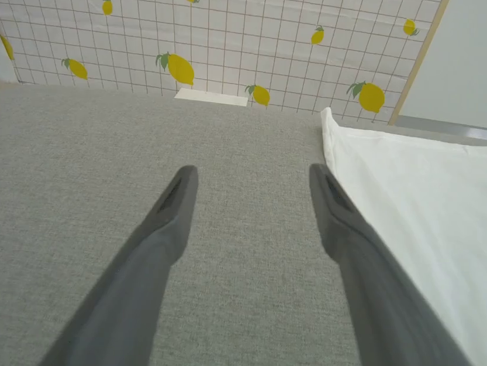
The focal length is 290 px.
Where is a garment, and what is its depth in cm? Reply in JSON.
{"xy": [455, 222], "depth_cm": 24.3}
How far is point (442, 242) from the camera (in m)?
0.223
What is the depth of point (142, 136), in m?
0.310
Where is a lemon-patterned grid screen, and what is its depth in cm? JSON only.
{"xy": [221, 24], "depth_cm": 80.1}
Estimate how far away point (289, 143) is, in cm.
32.5
